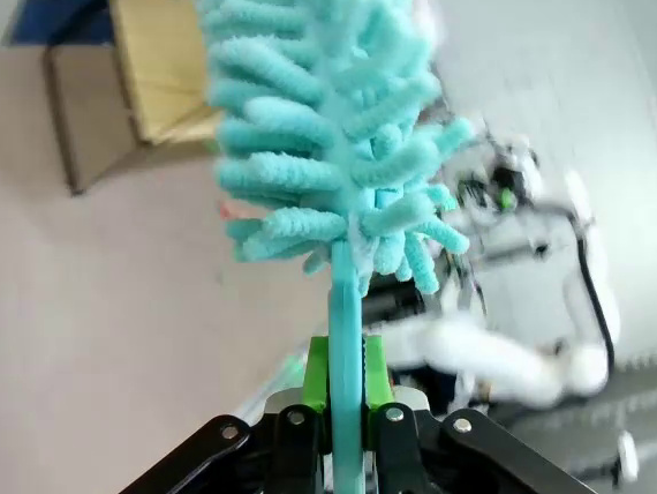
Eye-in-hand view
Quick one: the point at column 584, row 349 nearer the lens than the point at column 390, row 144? No.
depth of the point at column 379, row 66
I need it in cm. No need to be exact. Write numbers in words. Twelve centimetres.
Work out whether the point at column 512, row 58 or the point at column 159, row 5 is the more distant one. The point at column 512, row 58.
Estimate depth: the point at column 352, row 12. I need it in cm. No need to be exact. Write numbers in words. Eleven centimetres.
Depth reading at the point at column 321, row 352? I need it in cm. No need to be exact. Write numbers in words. Thirteen centimetres.
